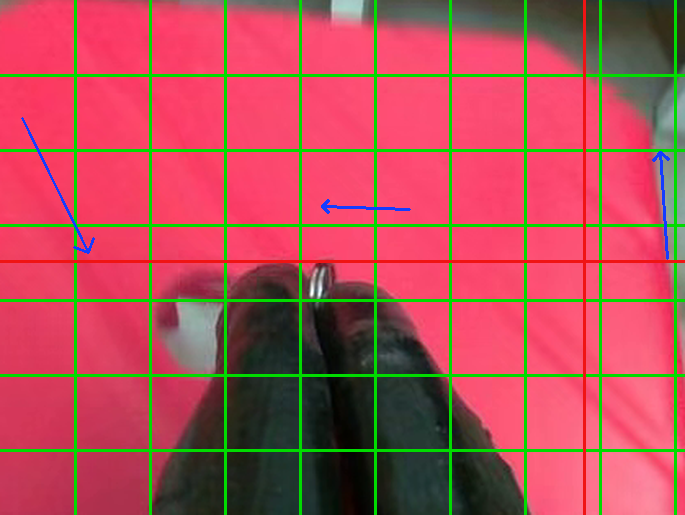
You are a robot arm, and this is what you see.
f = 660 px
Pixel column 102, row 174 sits 188 mm from the camera.
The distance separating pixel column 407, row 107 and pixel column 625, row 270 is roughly 79 mm.
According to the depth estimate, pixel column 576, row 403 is 165 mm from the camera.
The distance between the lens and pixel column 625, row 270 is 185 mm.
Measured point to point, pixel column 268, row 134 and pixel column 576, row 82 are 102 mm apart.
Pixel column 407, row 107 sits 208 mm from the camera.
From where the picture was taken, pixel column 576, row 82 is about 221 mm away.
